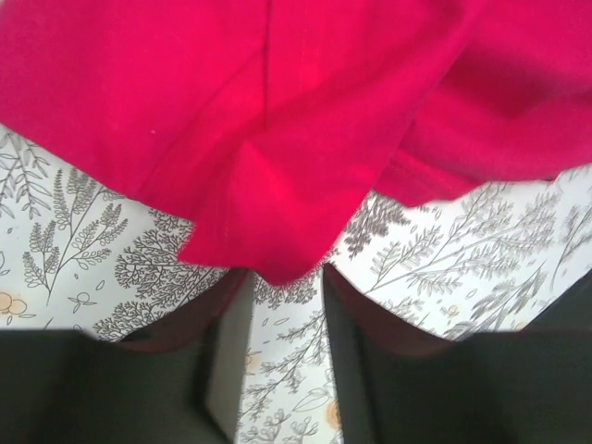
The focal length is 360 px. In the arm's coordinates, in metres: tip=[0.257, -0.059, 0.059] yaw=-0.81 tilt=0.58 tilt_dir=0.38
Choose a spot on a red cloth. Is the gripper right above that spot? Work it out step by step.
Red cloth: at (250, 117)
Spot straight below the gripper: (284, 266)
Error right in the image ≈ -0.008 m
Error up in the image ≈ 0.059 m
Image right, in the arm's axes = (cos(yaw), sin(yaw)) = (cos(-0.81), sin(-0.81)) = (0.689, -0.724)
Image up, in the arm's axes = (-sin(yaw), cos(yaw)) = (0.724, 0.689)
Move = error right × image right + error up × image up = -0.008 × (0.689, -0.724) + 0.059 × (0.724, 0.689) = (0.037, 0.046) m
Target = tip + move = (0.257, -0.059) + (0.037, 0.046) = (0.294, -0.013) m
Distance to move = √(0.037² + 0.046²) = 0.059 m
Lined up (within 0.02 m)? 0.059 ≥ 0.02, so no
